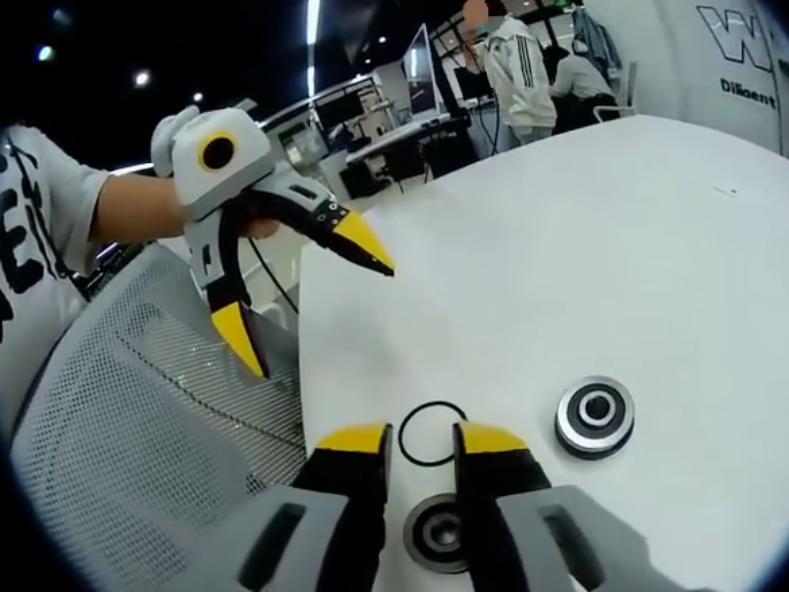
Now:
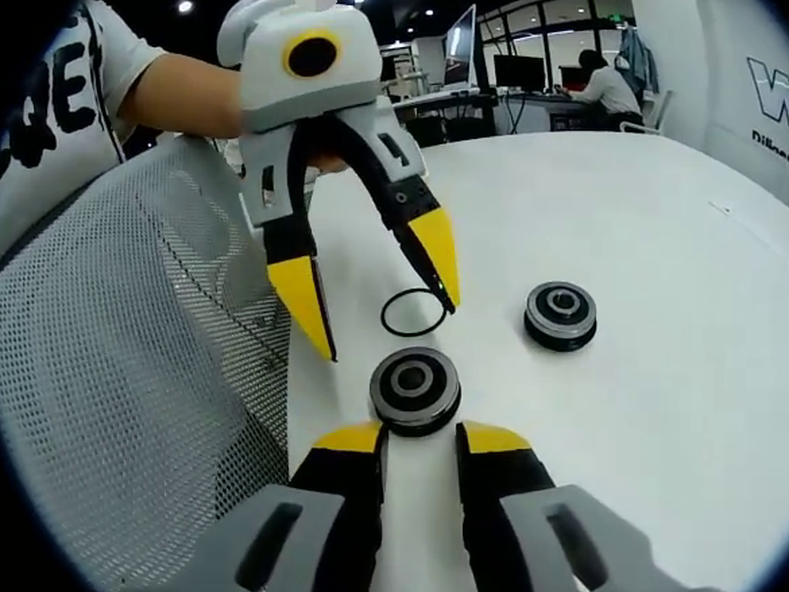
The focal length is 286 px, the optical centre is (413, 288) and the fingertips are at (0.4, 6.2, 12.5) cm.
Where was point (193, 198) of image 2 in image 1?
[170, 307]
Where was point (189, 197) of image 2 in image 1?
[167, 307]
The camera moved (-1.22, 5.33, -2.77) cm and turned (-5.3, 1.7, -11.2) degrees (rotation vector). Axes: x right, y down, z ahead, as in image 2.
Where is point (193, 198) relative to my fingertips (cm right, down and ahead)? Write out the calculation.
Match in image 1: (170, 307)
Lens distortion: too large to triangulate
Estimated depth ≈ 18.6 cm
Right of the camera ≈ -19.3 cm
Down from the camera ≈ -7.9 cm
Offset = (right, down, depth) − fingertips = (-19.3, -7.9, 18.6) − (0.4, 6.2, 12.5) = (-19.7, -14.1, 6.1) cm
Between the fingers? no
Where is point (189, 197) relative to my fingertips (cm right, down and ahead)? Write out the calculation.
Match in image 1: (167, 307)
Lens distortion: too large to triangulate
Estimated depth ≈ 18.2 cm
Right of the camera ≈ -19.5 cm
Down from the camera ≈ -7.9 cm
Offset = (right, down, depth) − fingertips = (-19.5, -7.9, 18.2) − (0.4, 6.2, 12.5) = (-19.9, -14.1, 5.7) cm
Between the fingers? no
